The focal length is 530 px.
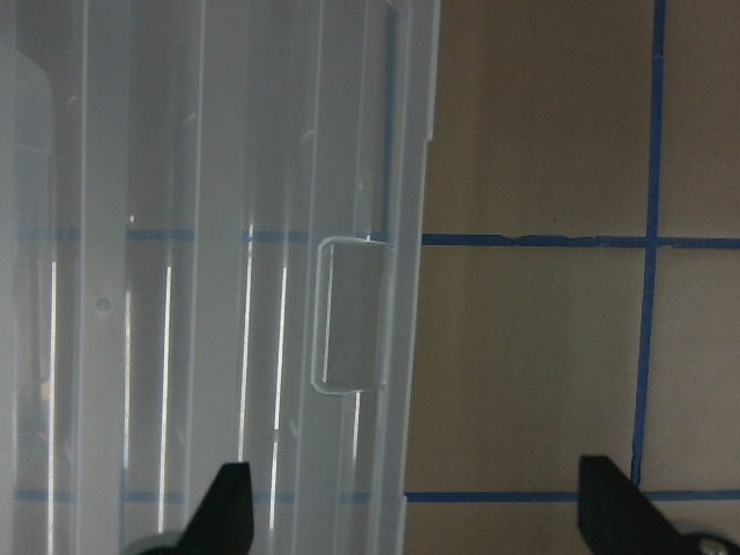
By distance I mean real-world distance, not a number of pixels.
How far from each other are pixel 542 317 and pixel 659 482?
0.643 feet

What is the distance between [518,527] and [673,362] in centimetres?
21.0

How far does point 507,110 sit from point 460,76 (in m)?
0.049

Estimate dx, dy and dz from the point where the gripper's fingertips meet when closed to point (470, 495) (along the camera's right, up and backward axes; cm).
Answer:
(7.6, -14.6, -33.7)

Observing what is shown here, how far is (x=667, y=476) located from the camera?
499 mm

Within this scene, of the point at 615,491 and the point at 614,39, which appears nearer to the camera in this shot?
the point at 615,491

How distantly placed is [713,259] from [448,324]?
248 mm

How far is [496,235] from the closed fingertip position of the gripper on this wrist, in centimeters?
34.2

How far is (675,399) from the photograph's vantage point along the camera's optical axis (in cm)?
49.3

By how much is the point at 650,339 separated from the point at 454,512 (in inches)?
9.47

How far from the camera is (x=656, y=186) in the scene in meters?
0.474

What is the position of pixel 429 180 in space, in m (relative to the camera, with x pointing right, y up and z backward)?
(0.046, 0.081, -0.468)

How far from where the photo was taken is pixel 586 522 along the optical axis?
0.142 meters

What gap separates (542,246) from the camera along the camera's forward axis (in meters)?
0.476

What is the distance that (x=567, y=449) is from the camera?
49.4 cm

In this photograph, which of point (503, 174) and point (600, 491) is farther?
point (503, 174)

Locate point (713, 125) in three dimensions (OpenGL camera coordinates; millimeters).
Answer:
(298, 131, -471)

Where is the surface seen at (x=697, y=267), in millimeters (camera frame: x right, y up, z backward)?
(290, 6, -482)

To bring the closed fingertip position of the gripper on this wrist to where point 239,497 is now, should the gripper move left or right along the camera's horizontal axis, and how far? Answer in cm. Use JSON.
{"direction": "left", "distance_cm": 4.5}

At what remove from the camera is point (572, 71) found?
46.3cm

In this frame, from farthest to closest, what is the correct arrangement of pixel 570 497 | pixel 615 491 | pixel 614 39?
pixel 570 497 > pixel 614 39 > pixel 615 491

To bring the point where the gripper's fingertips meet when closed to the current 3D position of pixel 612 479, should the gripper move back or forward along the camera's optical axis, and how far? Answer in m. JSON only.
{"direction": "back", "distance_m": 0.029}

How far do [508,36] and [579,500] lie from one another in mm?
414

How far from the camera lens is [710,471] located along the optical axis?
500mm

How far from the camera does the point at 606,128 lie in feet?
1.536

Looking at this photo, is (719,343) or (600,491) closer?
(600,491)

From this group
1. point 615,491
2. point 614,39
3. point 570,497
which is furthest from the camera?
point 570,497
